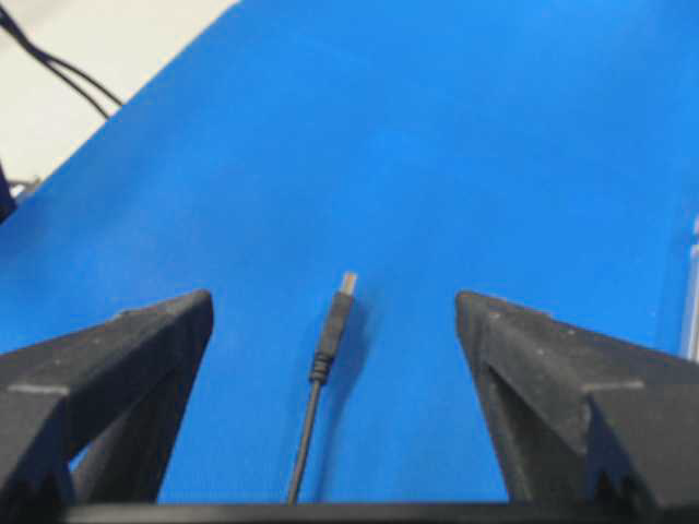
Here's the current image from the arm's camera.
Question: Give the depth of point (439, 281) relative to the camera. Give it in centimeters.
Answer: 27.7 centimeters

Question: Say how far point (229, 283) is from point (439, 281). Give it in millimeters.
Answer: 81 millimeters

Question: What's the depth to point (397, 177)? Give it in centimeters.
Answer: 31.1 centimeters

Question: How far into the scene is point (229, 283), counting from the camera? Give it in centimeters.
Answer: 26.7 centimeters

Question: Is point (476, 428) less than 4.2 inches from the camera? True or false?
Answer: False

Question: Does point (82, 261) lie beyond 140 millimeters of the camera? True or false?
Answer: True

